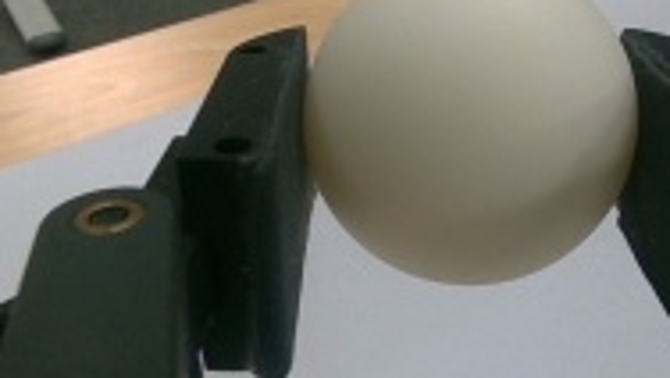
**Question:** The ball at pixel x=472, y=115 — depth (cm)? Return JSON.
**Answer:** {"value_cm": 9.5}

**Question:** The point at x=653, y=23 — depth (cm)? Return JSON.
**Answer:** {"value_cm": 51.1}

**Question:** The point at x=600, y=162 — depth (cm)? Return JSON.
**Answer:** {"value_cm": 9.8}

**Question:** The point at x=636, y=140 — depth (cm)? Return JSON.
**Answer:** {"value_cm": 10.1}

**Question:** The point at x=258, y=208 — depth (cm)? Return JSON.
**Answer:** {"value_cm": 8.2}

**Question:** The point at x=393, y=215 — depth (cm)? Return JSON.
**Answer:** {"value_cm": 10.0}

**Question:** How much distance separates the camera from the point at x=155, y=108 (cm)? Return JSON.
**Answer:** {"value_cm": 46.1}

